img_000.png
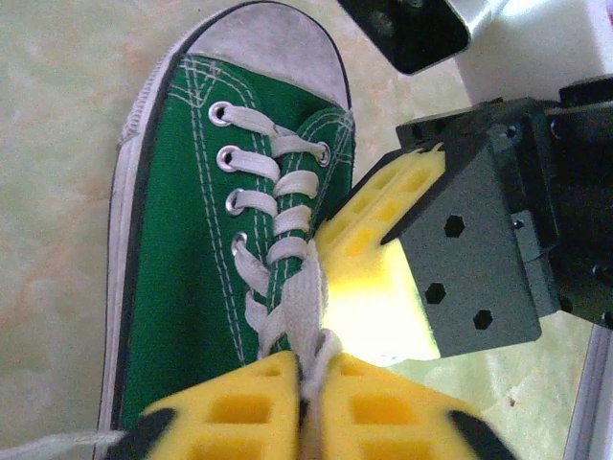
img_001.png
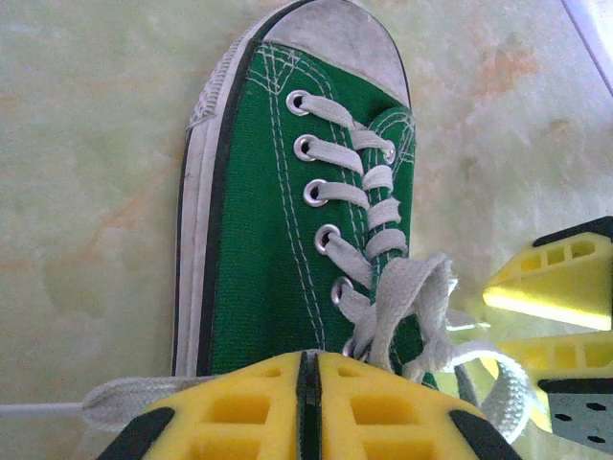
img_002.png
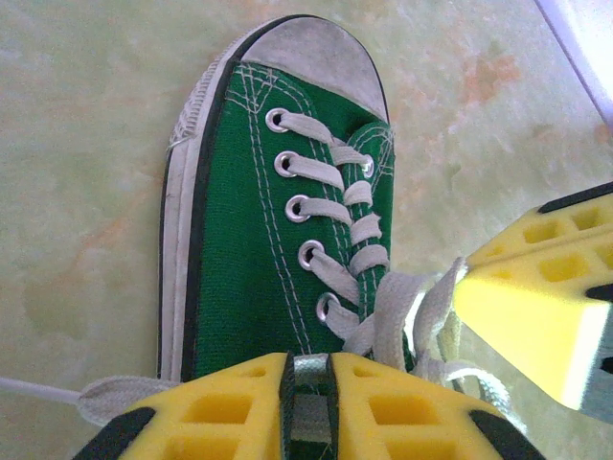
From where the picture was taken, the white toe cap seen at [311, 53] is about 145 mm away.
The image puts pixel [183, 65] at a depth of 159 mm.
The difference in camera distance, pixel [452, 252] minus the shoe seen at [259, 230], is 107 mm.
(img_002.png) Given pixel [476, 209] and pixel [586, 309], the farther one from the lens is pixel [476, 209].
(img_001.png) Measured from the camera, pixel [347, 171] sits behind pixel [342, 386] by 58 mm.
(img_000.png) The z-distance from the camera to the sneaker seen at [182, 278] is 109 mm.
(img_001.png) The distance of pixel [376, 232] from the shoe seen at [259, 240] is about 37 mm.
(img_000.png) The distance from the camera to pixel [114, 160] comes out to 142 mm.
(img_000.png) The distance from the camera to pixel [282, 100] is 139 mm.
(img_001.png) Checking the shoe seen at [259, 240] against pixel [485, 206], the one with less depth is the shoe seen at [259, 240].
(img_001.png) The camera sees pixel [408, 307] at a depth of 83 mm.
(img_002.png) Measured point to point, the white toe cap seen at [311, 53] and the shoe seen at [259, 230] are 77 mm apart.
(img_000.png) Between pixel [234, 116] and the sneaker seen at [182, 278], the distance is 56 mm.
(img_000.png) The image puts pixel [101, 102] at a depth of 146 mm.
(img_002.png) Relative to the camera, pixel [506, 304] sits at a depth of 99 mm.
